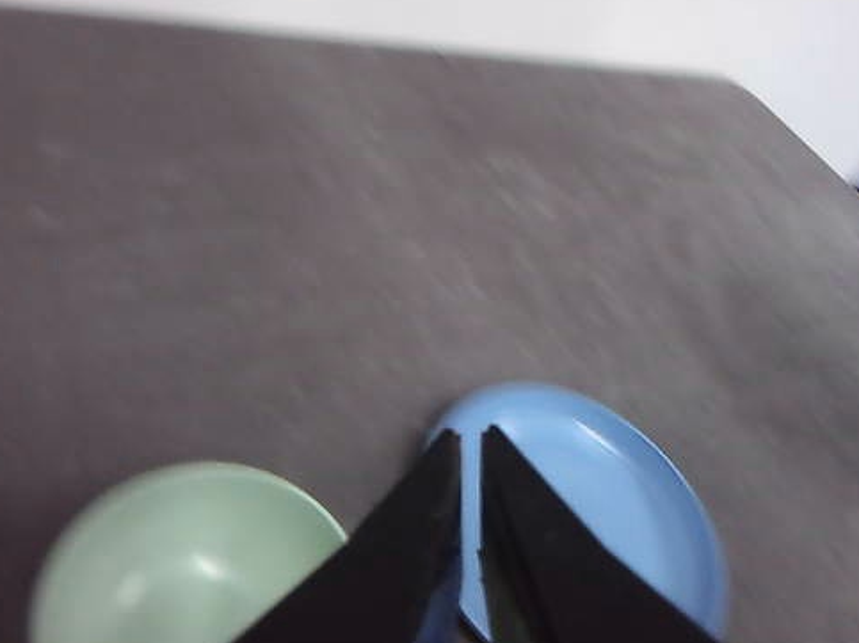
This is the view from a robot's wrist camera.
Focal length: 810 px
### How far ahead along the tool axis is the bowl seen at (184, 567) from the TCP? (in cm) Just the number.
22.1

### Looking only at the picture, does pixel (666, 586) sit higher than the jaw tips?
no

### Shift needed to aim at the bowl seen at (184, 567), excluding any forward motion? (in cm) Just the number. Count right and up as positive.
-14.5, -21.6

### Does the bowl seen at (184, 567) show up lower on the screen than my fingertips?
yes

